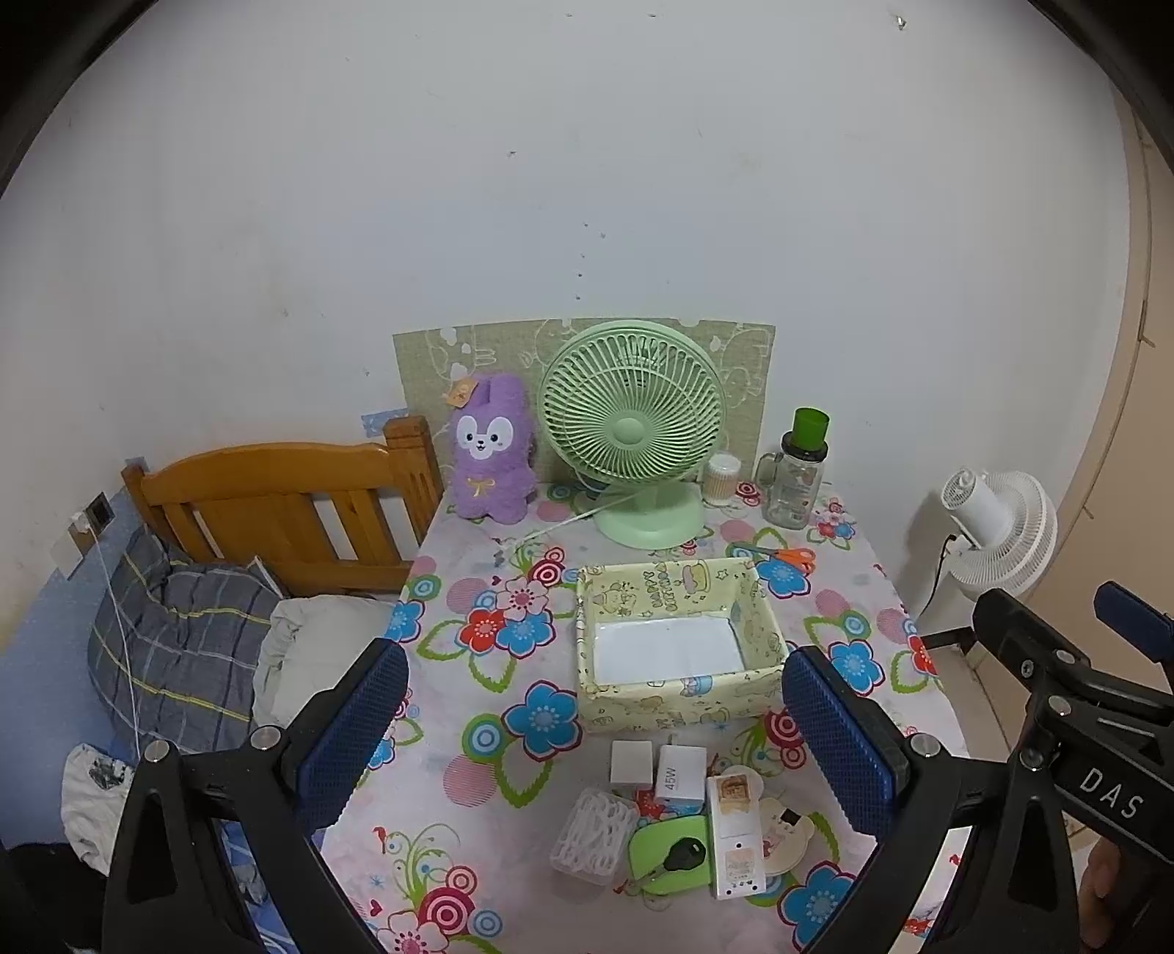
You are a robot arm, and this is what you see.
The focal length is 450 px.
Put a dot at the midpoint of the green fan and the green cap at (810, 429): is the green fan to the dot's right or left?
Left
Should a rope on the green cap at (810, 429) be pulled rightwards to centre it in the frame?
No
